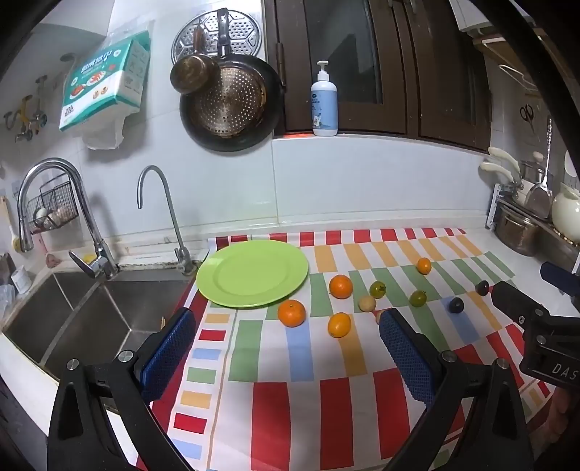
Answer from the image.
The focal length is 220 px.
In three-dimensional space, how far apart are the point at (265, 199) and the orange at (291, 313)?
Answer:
roughly 30.0 cm
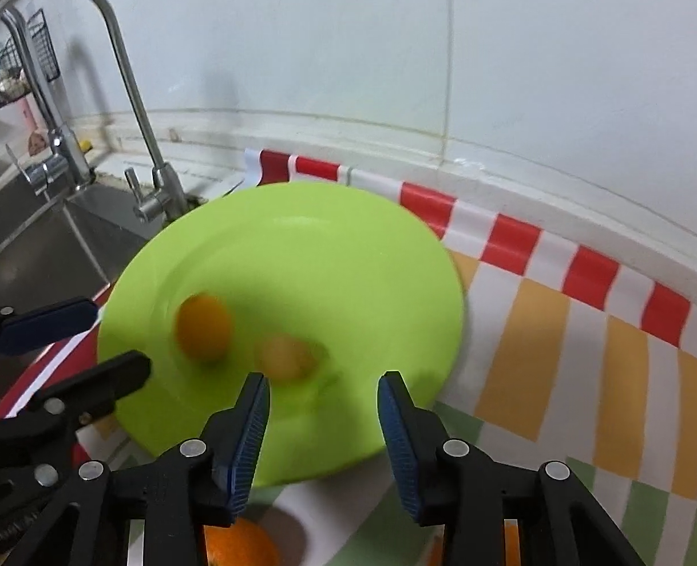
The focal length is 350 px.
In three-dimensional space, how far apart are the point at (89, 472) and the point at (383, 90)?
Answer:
roughly 26.6 cm
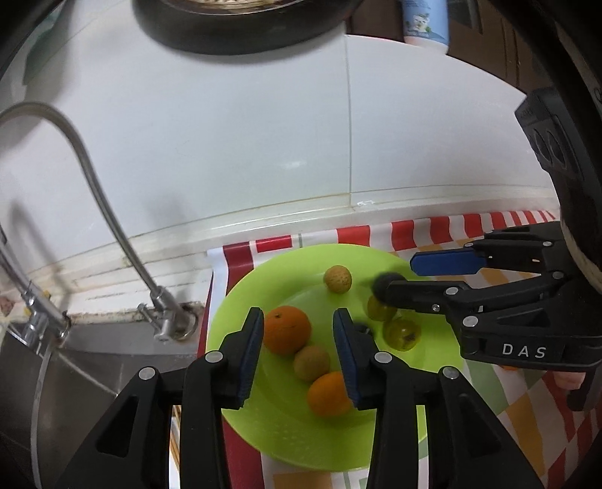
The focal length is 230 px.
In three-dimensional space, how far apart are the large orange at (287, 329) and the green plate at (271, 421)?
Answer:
roughly 7.1 cm
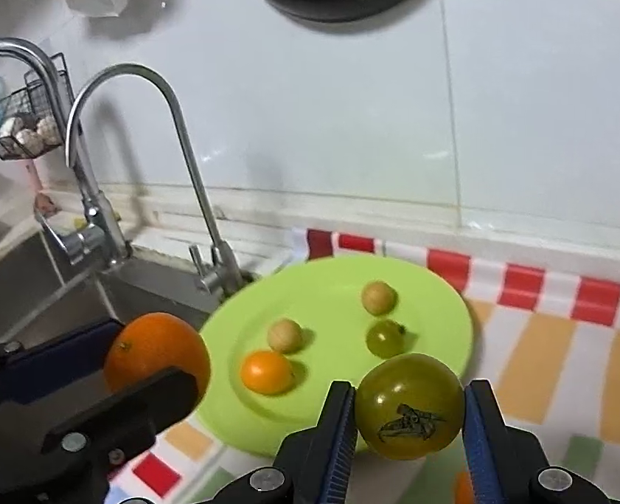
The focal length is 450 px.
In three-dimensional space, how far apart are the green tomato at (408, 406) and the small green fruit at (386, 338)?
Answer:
roughly 20.8 cm
